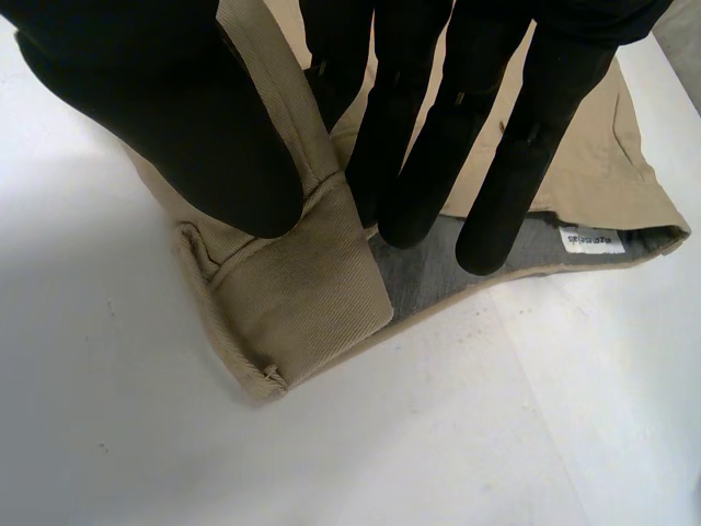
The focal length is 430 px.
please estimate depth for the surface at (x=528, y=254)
24 cm
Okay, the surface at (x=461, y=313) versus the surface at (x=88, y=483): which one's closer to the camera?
the surface at (x=88, y=483)
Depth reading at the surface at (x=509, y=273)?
23 cm
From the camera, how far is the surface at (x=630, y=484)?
22 cm
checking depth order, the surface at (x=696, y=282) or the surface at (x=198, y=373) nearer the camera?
the surface at (x=198, y=373)
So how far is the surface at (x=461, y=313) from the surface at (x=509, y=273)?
5 cm
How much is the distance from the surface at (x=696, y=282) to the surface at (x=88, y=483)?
42 cm
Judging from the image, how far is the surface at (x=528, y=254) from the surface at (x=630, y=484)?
13 cm
